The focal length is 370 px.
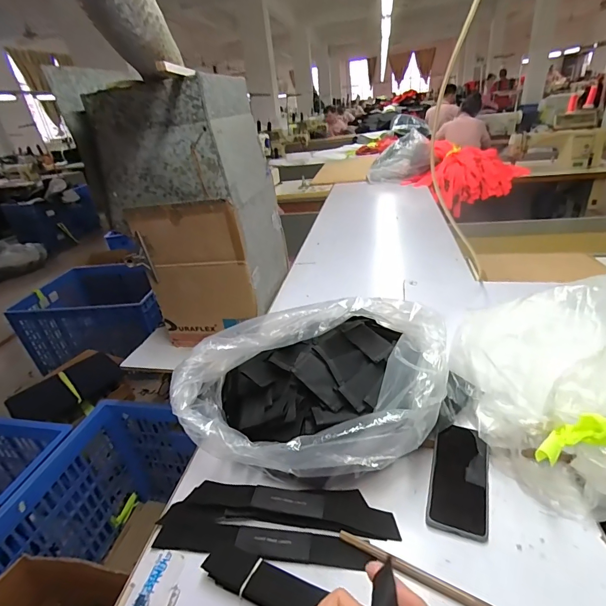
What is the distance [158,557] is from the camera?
0.507 metres

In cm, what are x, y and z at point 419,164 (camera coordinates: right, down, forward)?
(73.4, -87.2, 231.1)

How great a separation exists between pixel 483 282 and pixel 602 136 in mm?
1857

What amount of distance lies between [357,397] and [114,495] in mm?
1195

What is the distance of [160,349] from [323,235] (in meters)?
0.857

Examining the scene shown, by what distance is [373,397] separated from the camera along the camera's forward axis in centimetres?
57.7

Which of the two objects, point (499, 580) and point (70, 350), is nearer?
point (499, 580)

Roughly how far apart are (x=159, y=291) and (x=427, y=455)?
31.24 inches

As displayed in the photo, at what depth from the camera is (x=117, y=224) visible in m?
0.964

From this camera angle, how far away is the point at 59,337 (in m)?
2.030

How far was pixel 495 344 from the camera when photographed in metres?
0.607

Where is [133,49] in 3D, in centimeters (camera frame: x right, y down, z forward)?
(-31.4, -46.9, 68.2)

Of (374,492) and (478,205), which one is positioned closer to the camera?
(374,492)

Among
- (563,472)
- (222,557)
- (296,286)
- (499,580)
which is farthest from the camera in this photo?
(296,286)

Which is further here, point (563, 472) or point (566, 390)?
point (563, 472)

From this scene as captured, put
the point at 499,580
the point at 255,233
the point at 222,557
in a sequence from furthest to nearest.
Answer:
the point at 255,233, the point at 222,557, the point at 499,580

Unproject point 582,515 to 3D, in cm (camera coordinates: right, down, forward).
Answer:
(37.5, 28.5, 49.5)

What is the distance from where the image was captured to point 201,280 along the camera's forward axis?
3.288ft

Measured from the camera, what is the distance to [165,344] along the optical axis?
1.142 metres

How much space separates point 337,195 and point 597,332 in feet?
6.298

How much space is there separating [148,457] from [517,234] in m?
1.550

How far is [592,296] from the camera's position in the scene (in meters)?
0.543

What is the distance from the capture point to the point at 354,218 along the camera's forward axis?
208.5cm
